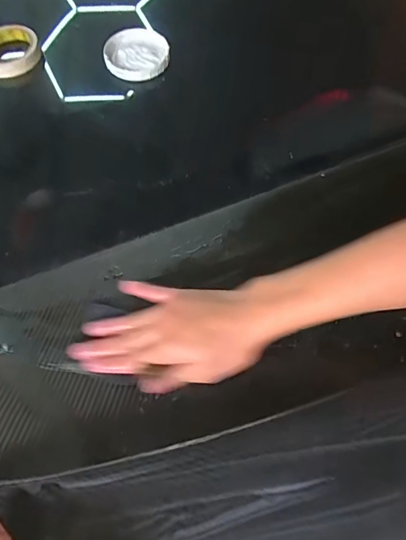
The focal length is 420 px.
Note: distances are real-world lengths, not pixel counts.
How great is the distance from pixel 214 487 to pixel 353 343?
19.1cm

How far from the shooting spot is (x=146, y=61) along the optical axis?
61.9 cm

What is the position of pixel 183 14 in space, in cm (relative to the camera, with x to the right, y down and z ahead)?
(-6.3, -81.5, 132.6)

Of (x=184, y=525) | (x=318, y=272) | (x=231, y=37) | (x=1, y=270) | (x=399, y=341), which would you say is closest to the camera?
(x=184, y=525)

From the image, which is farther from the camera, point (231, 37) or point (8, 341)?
point (231, 37)

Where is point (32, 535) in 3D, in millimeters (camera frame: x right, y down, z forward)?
(-121, 190, 306)

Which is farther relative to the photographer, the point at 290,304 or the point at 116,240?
the point at 116,240

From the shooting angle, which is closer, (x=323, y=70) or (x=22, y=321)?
(x=22, y=321)

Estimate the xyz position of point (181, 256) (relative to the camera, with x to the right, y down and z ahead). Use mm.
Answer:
(-24, -16, 484)

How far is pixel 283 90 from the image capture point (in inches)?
59.74

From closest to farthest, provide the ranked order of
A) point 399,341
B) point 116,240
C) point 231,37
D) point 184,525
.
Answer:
point 184,525
point 399,341
point 116,240
point 231,37

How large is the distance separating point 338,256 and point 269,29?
3.801ft

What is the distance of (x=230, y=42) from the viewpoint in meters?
1.381

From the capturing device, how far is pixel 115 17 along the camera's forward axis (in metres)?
1.433

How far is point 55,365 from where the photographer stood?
417 mm

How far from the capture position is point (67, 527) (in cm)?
30.9

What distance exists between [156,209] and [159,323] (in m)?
0.189

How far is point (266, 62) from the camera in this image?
1418 millimetres

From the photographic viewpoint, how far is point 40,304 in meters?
0.460

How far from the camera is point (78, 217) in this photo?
545 millimetres

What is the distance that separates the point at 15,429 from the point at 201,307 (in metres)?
0.200

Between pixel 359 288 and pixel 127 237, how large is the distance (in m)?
0.303
